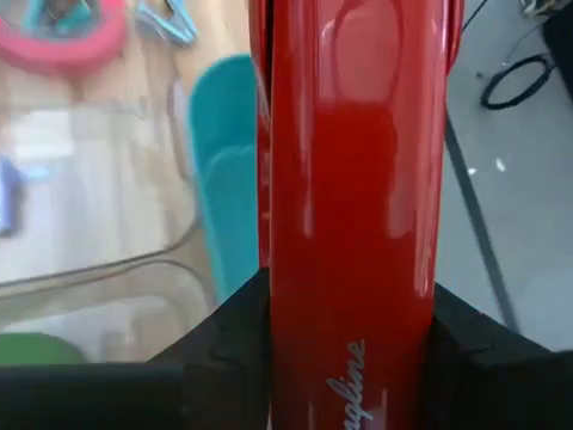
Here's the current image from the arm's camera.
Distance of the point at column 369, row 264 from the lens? 6.9cm
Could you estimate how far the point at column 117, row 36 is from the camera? 34.6cm
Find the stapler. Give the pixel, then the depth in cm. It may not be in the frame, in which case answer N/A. column 351, row 204, 6.8cm
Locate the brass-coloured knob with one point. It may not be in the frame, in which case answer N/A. N/A
